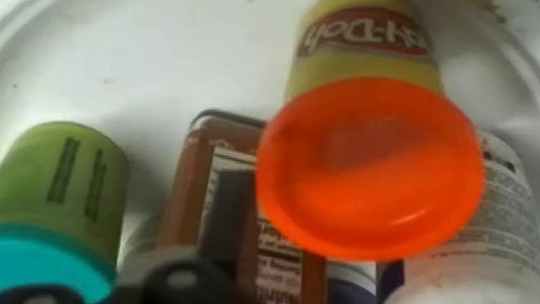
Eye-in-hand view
Looking at this photo, is the white plate or the orange-red lid located at (369,157) farther from where the picture was taken?
The white plate sits farther back.
What width must the gripper clear to close on the orange-red lid located at (369,157)? (in inches)
It's about 2 inches across.
Please estimate how far the white plate located at (108,21) lies from the orange-red lid located at (369,157). (in inches)
I get 3 inches.
